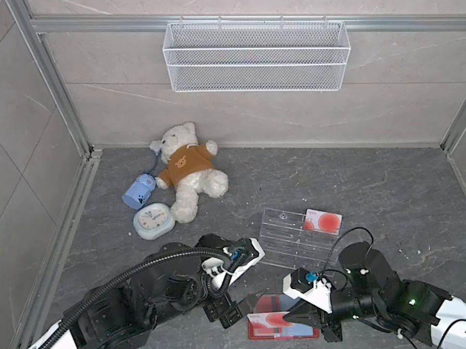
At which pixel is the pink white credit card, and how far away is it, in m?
(315, 220), 0.941 m
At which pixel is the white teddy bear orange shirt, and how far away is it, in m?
(187, 171), 1.061 m
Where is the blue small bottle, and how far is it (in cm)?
(137, 195), 104.6 cm
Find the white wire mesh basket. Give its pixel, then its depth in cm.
(224, 61), 90.2 cm
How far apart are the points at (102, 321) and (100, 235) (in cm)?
62.1
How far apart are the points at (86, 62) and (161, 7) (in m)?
0.278
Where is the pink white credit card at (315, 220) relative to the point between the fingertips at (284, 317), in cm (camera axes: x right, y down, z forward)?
9.6, -16.1, 21.7
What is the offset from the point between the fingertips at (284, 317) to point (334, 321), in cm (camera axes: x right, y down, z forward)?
8.1, -1.6, -6.3
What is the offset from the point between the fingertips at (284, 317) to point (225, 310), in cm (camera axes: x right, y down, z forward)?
-10.1, -7.0, -16.5
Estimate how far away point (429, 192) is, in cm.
112.7
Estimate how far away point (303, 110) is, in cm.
116.4
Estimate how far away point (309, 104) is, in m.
1.146
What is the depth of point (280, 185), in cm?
113.6
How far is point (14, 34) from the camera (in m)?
0.907
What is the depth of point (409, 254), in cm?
99.0
